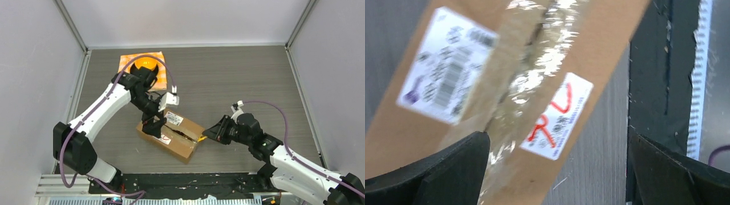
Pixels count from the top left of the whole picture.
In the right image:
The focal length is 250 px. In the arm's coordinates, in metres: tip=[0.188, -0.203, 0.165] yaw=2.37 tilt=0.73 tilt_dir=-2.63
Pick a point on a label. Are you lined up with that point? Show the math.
Label: pixel (446, 76)
Where the gripper would land if it went straight down: (542, 117)
Error right in the image ≈ -0.072 m
Error up in the image ≈ 0.036 m
Image right, in the arm's axes = (cos(yaw), sin(yaw)) = (cos(2.37), sin(2.37)) = (-0.717, 0.697)
Image up, in the arm's axes = (-sin(yaw), cos(yaw)) = (-0.697, -0.717)
Move = error right × image right + error up × image up = -0.072 × (-0.717, 0.697) + 0.036 × (-0.697, -0.717) = (0.027, -0.076) m
Target = tip + move = (0.188, -0.203) + (0.027, -0.076) = (0.215, -0.279) m
Distance to move = √(0.027² + (-0.076)²) = 0.081 m
Lined up (within 0.02 m)? 0.081 ≥ 0.02, so no
